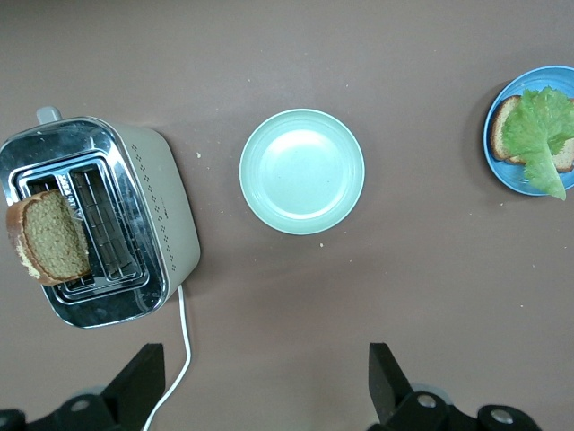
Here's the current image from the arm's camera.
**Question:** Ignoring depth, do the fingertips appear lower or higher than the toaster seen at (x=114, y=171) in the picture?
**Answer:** lower

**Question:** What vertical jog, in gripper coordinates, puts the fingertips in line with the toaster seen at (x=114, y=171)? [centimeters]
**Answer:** up 9.7

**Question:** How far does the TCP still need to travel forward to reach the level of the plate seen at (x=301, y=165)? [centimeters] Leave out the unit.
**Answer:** 41.1

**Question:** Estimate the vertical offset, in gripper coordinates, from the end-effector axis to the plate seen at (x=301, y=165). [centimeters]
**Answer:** up 11.3

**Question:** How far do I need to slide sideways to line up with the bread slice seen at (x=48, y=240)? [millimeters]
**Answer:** left 259

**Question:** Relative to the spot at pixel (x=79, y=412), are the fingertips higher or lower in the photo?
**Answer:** higher

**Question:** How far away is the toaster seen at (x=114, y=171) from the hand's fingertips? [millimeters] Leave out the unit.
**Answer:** 320

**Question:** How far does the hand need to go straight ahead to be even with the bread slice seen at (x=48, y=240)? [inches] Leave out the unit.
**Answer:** 8.7

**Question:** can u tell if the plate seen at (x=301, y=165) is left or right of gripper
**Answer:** right

